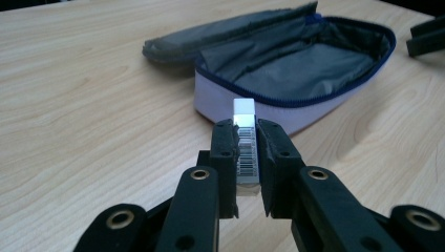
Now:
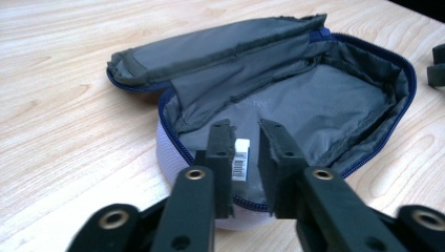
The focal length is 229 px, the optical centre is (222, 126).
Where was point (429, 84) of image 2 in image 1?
[410, 55]
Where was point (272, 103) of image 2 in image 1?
[280, 71]
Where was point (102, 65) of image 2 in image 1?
[135, 52]
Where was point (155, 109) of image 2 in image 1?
[185, 80]
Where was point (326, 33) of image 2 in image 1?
[319, 17]
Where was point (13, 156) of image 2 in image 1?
[79, 115]
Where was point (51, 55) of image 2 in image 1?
[92, 47]
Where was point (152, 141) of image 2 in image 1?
[187, 100]
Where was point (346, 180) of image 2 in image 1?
[347, 121]
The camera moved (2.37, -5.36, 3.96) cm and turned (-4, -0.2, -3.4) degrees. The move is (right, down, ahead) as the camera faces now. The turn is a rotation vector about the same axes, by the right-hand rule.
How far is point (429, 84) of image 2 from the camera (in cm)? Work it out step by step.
In image 1: (410, 55)
Lens distortion: small
With the camera's turn undone = (410, 55) rotated by (4, 0.2, 3.4) degrees = (420, 49)
Disparity in y = 49 - 84 = -35 px
Pixels from centre = 49 - 126 = -77 px
Depth = (focal length * move down - pixels from centre * move ahead) / disparity = (229 * (-5.36) - (-77) * 3.96) / (-35) = (-1227.44 - (-304.92)) / (-35) = -922.52 / (-35) = 26.4 cm
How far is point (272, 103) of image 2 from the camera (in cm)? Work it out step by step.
In image 1: (280, 71)
Lens distortion: small
With the camera's turn undone = (280, 71) rotated by (4, 0.2, 3.4) degrees = (286, 57)
Disparity in y = 57 - 103 = -46 px
Pixels from centre = 57 - 126 = -69 px
Depth = (focal length * move down - pixels from centre * move ahead) / disparity = (229 * (-5.36) - (-69) * 3.96) / (-46) = (-1227.44 - (-273.24)) / (-46) = -954.2 / (-46) = 20.7 cm
